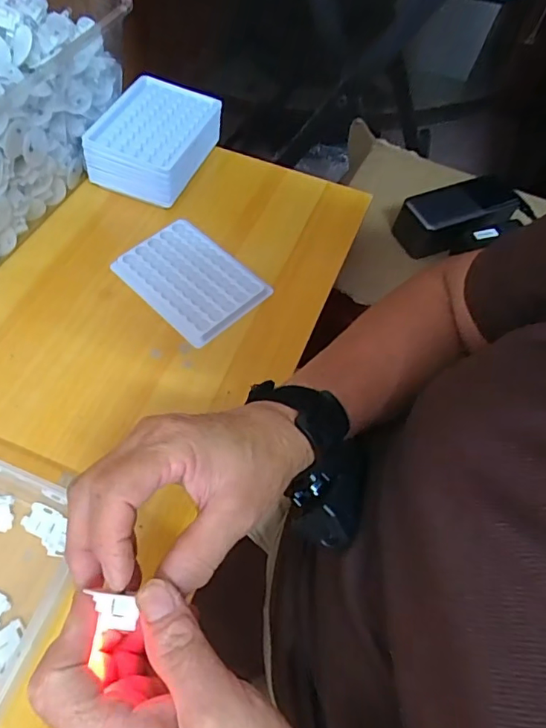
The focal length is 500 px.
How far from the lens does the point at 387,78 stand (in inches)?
52.36

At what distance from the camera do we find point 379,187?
0.724 metres

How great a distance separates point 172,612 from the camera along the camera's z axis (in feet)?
0.690

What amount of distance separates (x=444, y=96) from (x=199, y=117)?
122.1cm

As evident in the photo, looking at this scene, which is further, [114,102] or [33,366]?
[114,102]

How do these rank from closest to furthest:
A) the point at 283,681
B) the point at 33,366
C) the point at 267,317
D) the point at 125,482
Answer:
the point at 125,482 → the point at 283,681 → the point at 33,366 → the point at 267,317

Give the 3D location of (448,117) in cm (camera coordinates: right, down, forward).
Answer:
(50.1, -73.2, 156.6)

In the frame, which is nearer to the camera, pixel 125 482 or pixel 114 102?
pixel 125 482

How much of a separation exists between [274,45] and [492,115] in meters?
0.834

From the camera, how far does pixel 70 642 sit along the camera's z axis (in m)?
0.200

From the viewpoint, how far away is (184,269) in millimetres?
467

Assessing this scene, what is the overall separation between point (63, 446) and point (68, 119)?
31.8 cm

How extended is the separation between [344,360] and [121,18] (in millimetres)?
373

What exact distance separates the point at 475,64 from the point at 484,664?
1.625 metres

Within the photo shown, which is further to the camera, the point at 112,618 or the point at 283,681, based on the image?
the point at 283,681

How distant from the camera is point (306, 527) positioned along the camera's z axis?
0.313 metres

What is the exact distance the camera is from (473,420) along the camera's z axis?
252 mm

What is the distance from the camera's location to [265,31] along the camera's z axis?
108.7 centimetres

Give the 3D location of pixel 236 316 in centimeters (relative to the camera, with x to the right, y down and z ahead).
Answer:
(-3.7, -4.3, 45.1)

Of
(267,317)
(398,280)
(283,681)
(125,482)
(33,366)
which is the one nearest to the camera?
(125,482)

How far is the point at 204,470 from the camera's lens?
0.241m

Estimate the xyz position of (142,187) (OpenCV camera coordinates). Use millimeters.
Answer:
(-137, -181, 497)

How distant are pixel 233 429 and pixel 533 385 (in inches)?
5.40
